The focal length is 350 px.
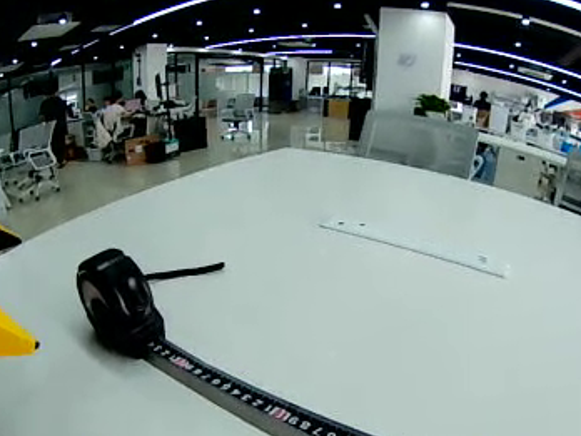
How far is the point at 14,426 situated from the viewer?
186 mm

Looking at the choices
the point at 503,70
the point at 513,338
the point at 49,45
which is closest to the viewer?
the point at 513,338

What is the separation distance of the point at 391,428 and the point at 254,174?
728mm

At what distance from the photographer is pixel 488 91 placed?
18.138 ft

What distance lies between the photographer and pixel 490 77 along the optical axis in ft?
18.058

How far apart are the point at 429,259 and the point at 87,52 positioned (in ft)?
23.477

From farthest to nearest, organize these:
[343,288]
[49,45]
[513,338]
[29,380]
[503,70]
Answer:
[503,70], [49,45], [343,288], [513,338], [29,380]

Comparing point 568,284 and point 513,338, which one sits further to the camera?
point 568,284

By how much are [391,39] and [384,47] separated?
0.617ft

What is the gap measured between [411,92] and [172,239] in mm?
5385

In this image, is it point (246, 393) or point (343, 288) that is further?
point (343, 288)

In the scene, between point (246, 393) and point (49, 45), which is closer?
point (246, 393)

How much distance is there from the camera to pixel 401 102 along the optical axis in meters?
5.159

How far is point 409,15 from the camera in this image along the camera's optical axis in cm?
480.9

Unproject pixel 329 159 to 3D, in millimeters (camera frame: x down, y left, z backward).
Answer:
(-180, -117, -1064)

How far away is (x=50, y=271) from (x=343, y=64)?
6.206m

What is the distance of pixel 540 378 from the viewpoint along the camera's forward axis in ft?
0.821

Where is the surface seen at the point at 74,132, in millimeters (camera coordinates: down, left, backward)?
(-1593, 3556, -5030)

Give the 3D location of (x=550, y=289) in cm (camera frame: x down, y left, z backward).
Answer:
(8.4, -37.4, -40.3)

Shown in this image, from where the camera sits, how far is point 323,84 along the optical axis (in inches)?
235.39

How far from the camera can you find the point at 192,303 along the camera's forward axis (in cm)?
36.3

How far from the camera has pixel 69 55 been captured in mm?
5223

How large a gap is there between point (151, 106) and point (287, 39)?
2.628 m
